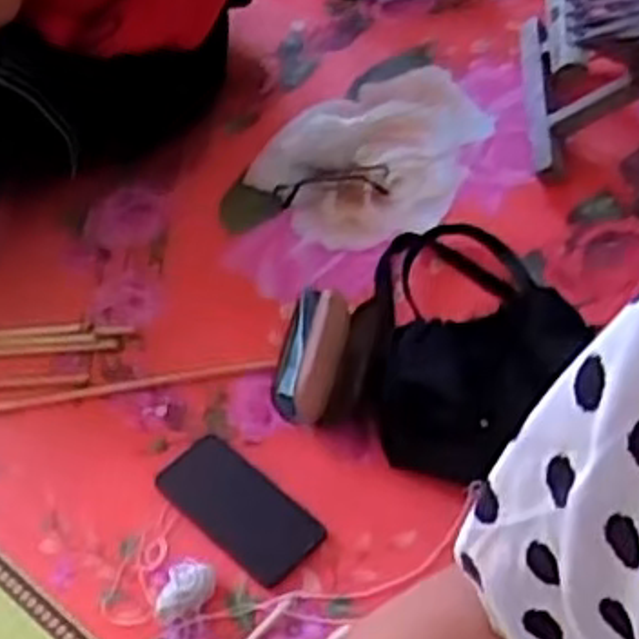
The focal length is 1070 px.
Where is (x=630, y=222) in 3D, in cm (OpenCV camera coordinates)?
(33.1, -10.2, 116.5)

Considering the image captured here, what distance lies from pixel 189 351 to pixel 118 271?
0.477ft

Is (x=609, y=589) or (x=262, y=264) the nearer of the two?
(x=609, y=589)

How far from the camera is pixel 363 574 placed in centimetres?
92.9

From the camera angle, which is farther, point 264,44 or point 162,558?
point 264,44

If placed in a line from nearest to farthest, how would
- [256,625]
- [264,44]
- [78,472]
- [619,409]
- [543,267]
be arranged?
[619,409] < [256,625] < [78,472] < [543,267] < [264,44]

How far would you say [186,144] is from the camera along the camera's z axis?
132.2cm

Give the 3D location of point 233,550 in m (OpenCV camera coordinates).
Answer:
(-0.077, 0.206, 0.941)

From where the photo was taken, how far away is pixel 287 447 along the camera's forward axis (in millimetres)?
1006

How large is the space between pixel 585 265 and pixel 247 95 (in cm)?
48.5

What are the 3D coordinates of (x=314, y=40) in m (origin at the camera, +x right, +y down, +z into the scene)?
(-0.007, -0.352, 1.382)

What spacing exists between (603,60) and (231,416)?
0.556 meters

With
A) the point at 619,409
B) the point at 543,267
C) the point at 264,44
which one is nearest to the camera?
the point at 619,409

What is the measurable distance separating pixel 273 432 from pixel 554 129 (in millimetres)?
484

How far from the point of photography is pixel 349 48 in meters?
1.404

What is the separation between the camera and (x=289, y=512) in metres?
0.950

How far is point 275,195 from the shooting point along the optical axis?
1.225m

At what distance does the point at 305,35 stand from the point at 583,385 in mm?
1142

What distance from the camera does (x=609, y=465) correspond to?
1.038 ft

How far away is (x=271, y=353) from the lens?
3.566 ft

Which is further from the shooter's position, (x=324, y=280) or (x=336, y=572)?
(x=324, y=280)

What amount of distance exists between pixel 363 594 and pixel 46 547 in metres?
0.294

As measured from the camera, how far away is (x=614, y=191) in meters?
1.247
